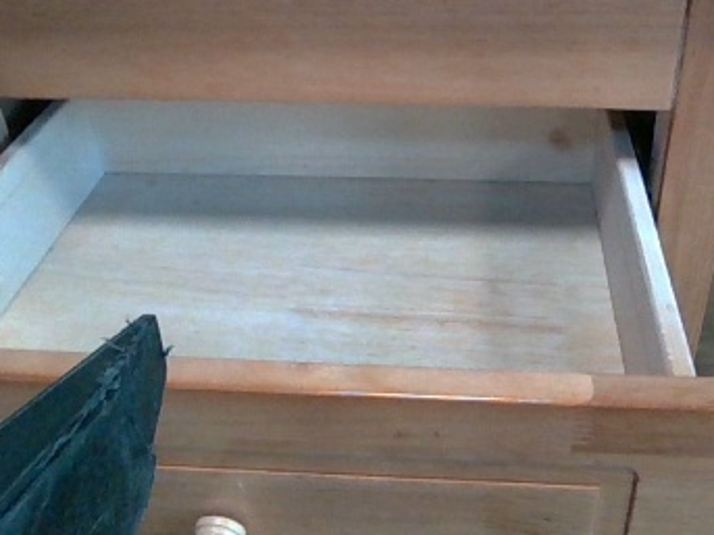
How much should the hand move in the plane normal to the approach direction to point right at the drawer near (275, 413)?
Left 0.054 m, down 0.132 m.
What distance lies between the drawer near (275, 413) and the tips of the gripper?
Around 0.180 m.
